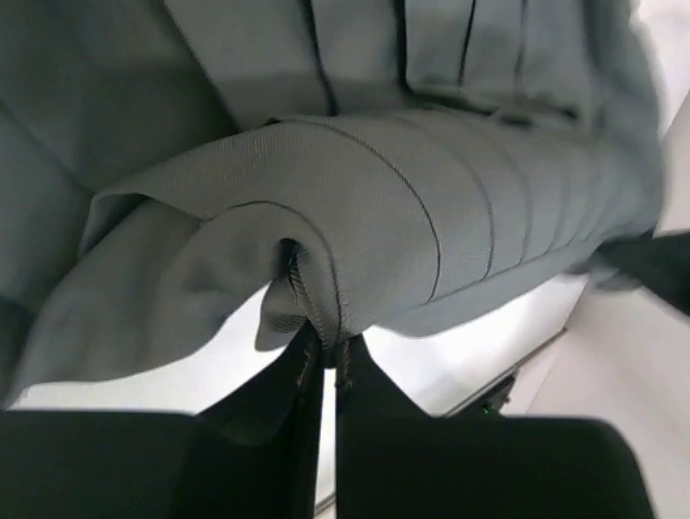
Between pixel (351, 439) and pixel (413, 374), which is nearer the lens? pixel (351, 439)
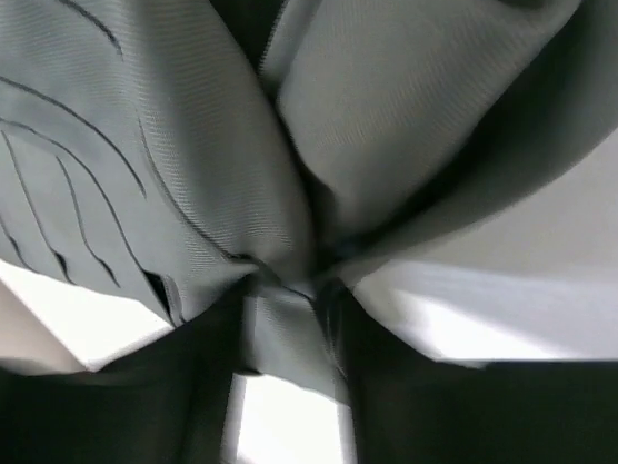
Between pixel (16, 134) and pixel (611, 296), which is nearer the lens? pixel (611, 296)
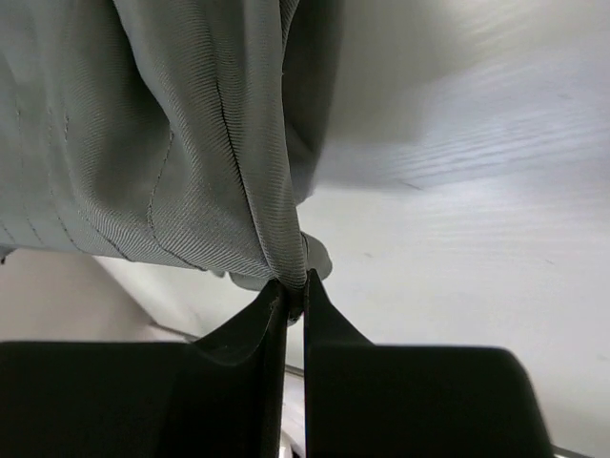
Between pixel (315, 19) and pixel (562, 38), which is nearer the lens? pixel (562, 38)
